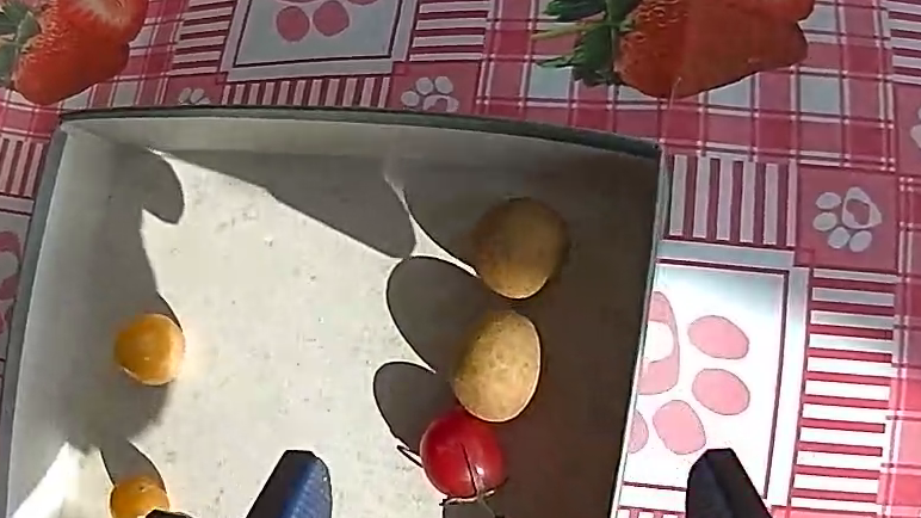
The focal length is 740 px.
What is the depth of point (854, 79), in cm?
19.6
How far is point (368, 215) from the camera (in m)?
0.23
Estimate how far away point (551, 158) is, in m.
0.19
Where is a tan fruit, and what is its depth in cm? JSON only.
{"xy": [500, 362], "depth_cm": 18.3}
